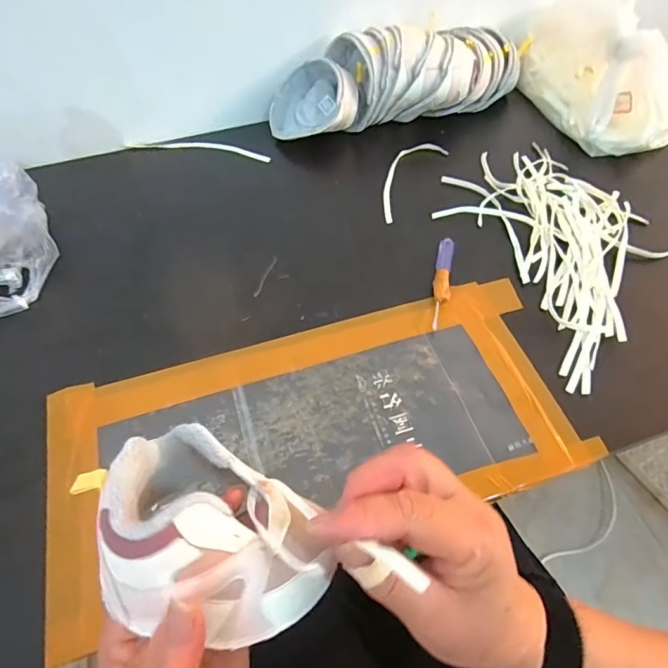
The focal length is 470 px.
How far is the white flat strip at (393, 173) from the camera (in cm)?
59.8
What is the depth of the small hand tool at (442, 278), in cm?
48.9
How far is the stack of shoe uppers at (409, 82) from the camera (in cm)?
64.0
